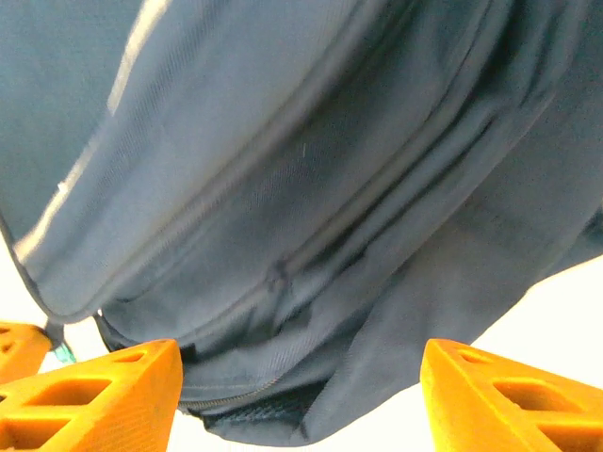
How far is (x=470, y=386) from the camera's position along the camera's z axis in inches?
2.72

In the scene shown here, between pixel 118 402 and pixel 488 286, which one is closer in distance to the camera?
pixel 118 402

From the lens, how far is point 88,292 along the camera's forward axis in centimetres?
15.8

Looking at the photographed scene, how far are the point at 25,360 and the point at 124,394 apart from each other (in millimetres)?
168

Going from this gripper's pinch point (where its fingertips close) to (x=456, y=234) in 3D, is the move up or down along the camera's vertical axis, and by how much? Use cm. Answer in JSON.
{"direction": "up", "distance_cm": 3.2}

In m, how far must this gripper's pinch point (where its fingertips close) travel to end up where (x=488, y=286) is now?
0.083

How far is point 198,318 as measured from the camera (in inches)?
6.00

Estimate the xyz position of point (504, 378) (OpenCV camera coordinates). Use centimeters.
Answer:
(3.9, 3.0, 7.1)

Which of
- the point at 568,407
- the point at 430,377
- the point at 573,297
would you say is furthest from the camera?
the point at 573,297

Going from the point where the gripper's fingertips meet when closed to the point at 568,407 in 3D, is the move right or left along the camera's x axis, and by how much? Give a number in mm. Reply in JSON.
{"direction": "right", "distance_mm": 45}

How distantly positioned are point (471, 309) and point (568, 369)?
1.52 inches

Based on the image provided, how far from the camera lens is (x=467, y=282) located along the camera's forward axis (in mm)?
139

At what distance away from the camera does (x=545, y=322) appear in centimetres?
13.6

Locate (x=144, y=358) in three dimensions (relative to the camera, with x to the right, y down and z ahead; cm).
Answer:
(-3.5, 2.9, 8.0)

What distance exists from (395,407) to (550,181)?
0.388 feet

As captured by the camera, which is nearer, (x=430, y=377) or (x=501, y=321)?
(x=430, y=377)

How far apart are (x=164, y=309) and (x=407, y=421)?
0.122 m

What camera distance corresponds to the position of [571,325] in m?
0.132

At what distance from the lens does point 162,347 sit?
0.277 ft

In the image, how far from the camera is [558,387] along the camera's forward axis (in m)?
0.068

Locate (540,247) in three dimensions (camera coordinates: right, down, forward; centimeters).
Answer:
(8.3, 0.8, 12.8)

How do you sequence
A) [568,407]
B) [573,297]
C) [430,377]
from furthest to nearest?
[573,297] → [430,377] → [568,407]

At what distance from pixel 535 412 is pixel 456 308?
0.085m

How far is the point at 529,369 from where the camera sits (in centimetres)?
7.5

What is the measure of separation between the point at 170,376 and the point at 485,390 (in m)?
0.069

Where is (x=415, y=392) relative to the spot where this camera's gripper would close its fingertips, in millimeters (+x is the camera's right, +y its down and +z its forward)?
(50, 40, 72)
